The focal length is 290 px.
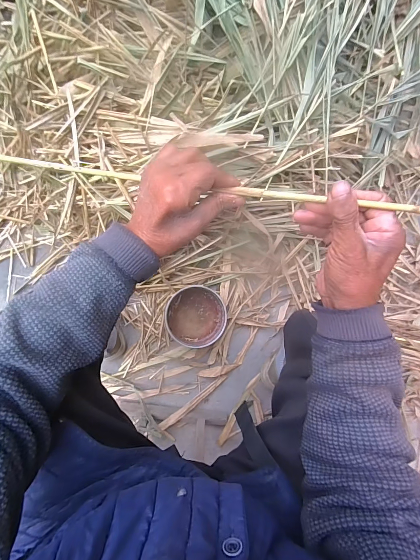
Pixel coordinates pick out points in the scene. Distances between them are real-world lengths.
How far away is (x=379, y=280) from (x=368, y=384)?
0.100 metres

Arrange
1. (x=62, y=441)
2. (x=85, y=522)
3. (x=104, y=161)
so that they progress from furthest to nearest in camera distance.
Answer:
(x=104, y=161)
(x=62, y=441)
(x=85, y=522)

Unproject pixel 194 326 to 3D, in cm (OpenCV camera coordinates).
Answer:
(-4.4, 13.1, 81.3)

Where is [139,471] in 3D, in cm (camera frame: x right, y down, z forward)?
(-9.2, 25.1, 37.7)

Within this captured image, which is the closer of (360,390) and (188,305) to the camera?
(360,390)

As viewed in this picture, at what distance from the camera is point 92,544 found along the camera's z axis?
0.614 ft

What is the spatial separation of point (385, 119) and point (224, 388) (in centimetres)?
81.3

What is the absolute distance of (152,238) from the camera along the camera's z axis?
11.43 inches

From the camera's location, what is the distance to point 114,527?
0.207 metres

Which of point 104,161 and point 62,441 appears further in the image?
point 104,161

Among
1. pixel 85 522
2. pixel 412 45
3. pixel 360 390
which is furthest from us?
pixel 412 45

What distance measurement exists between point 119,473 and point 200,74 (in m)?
0.759

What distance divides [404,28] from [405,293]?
0.660m

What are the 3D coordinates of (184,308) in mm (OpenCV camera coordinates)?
(-71, 81, 810)

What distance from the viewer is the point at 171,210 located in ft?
0.877

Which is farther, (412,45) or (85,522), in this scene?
(412,45)

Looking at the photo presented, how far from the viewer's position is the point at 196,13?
22.56 inches

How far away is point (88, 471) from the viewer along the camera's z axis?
338 mm

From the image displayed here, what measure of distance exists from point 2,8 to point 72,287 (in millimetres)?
964

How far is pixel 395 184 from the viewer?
0.816 metres

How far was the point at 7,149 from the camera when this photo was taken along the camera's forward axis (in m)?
0.728

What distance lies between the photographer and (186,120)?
2.066ft

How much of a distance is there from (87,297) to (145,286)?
1.692 ft
